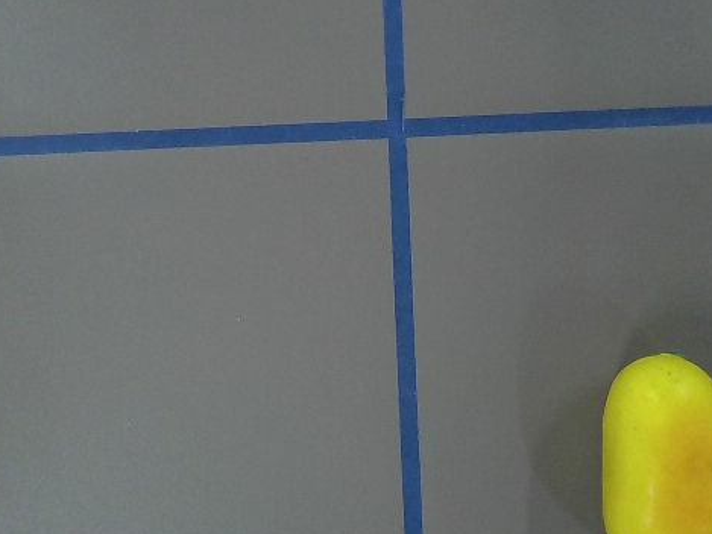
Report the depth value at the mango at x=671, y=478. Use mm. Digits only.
336
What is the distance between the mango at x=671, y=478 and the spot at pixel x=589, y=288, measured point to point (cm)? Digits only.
10.1
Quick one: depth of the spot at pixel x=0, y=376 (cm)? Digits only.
37.2
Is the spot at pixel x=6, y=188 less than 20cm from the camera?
no
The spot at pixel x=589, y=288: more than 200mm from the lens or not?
yes
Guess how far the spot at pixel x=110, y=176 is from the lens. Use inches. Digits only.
14.7
